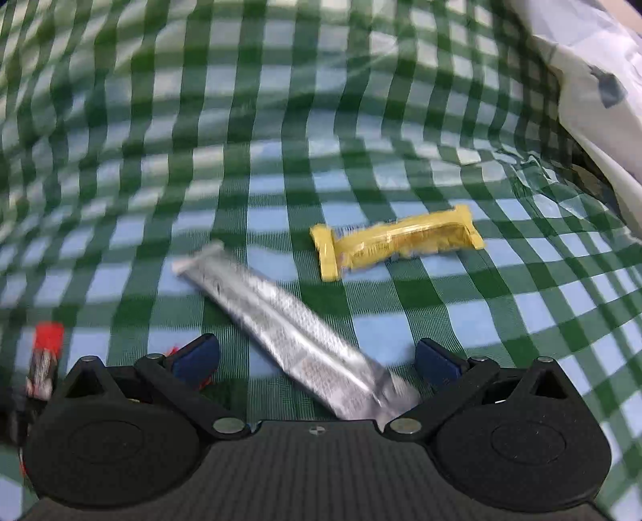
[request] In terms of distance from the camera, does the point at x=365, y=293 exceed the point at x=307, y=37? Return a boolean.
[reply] false
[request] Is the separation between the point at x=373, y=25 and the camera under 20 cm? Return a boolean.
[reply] false
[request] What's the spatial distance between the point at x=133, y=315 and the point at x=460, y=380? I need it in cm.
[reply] 17.3 cm
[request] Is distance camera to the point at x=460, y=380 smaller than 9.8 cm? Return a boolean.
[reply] true
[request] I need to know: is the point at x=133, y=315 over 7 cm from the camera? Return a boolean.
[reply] true
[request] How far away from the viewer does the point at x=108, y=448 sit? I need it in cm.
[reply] 4.0 cm
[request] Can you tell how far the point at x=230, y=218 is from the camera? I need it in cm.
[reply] 22.6 cm
